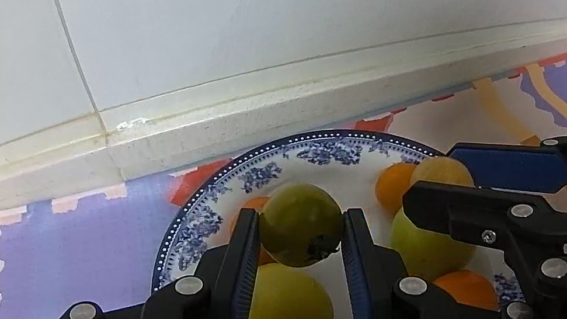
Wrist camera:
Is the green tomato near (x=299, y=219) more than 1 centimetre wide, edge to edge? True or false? true
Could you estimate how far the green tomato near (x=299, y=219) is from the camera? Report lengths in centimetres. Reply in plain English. Approximately 10.5 centimetres.
